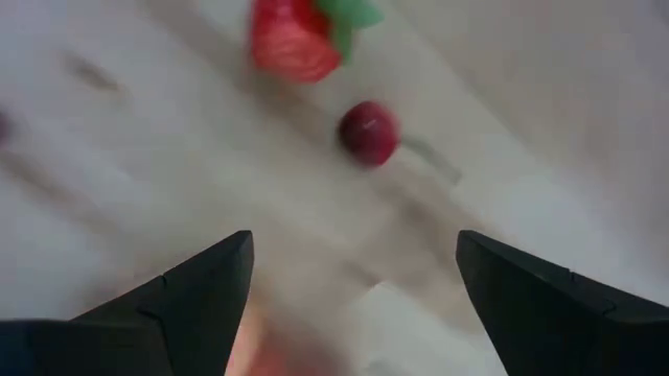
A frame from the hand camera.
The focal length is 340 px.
Would you mind estimating how wide the cherry located at (368, 133) is? No need to be exact.
=> ~1 inch.
Tell me which of the strawberry located at (298, 38) and the cherry located at (368, 133) sits nearer to the lens.
=> The strawberry.
